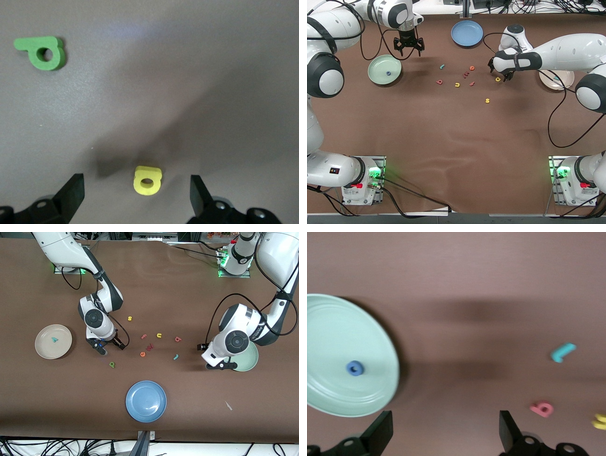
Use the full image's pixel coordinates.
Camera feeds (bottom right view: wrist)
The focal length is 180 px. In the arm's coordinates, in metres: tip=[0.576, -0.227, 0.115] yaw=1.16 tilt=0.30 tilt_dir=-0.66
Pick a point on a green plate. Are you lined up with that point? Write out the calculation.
Green plate: pixel (377, 344)
Where the gripper would land: (457, 357)
Gap right in the image ≈ -0.119 m
Gap up in the image ≈ 0.022 m
Image right, in the arm's axes = (cos(yaw), sin(yaw)) = (cos(1.16), sin(1.16)) = (0.399, 0.917)
Image up, in the arm's axes = (-sin(yaw), cos(yaw)) = (-0.917, 0.399)
Move = gap right × image right + gap up × image up = -0.119 × (0.399, 0.917) + 0.022 × (-0.917, 0.399) = (-0.068, -0.100) m
New position = tip + move = (0.576, -0.227) + (-0.068, -0.100) = (0.508, -0.327) m
Length of the move = √((-0.068)² + (-0.100)²) = 0.121 m
Lined up (within 0.02 m)? 0.121 ≥ 0.02, so no
